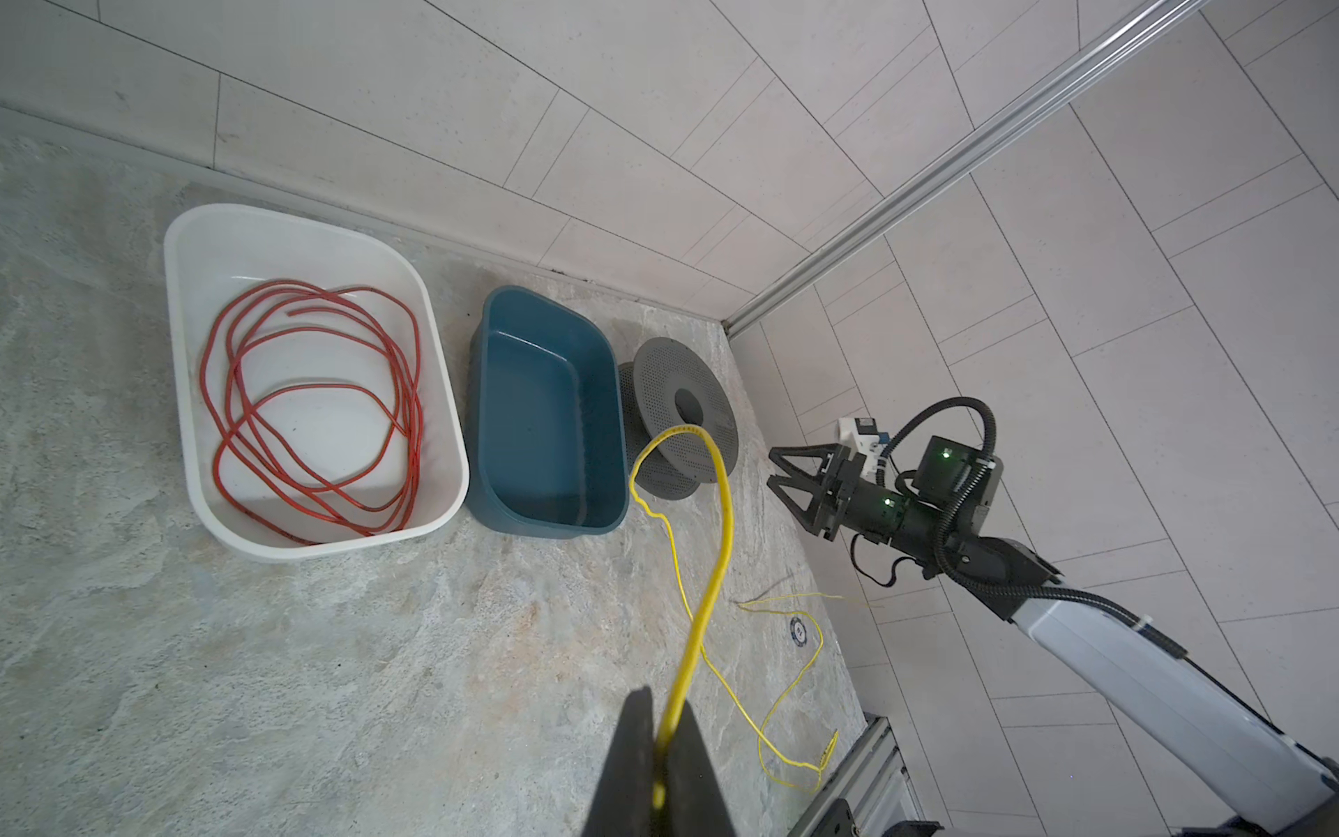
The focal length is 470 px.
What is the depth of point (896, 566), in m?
0.785
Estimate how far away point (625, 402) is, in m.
0.578
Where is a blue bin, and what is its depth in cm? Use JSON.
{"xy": [546, 413], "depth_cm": 53.6}
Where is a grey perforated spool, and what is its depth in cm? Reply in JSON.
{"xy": [681, 396], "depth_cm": 64.0}
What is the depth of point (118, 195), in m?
0.342
